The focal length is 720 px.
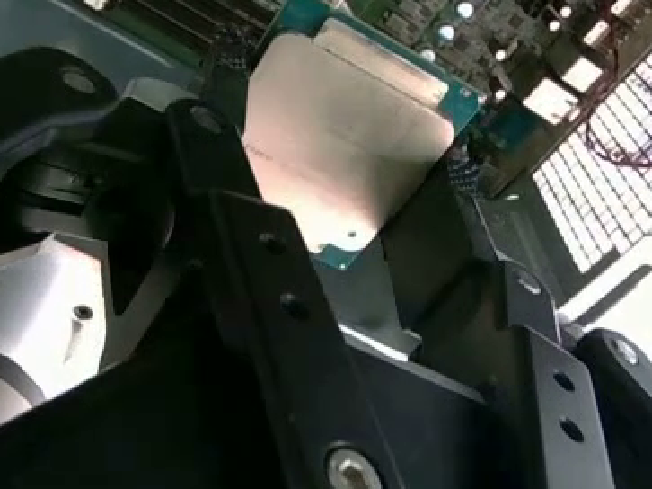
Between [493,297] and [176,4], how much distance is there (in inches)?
10.49

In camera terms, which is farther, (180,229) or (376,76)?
(376,76)

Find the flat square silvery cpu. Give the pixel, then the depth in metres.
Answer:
[352,139], 0.142 metres

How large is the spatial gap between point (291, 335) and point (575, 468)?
3.5cm

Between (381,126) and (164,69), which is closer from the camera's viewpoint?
(381,126)

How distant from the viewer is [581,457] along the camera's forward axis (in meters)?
0.084

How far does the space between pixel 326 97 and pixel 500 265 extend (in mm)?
45

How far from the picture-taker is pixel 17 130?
8.6 centimetres

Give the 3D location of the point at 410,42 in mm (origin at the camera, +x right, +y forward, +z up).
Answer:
(42, 351, 101)

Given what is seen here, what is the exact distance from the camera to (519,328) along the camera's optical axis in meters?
0.104

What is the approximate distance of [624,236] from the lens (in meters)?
0.279

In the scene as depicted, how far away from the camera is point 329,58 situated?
131 mm

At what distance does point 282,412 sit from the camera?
0.067 metres

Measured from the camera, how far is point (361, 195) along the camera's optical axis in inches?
5.94

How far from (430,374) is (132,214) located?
0.049 metres

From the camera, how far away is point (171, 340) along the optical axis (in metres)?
0.079

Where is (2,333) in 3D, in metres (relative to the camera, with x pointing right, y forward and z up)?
(-0.171, 0.372, -0.047)

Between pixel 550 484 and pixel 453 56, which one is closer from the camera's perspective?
pixel 550 484
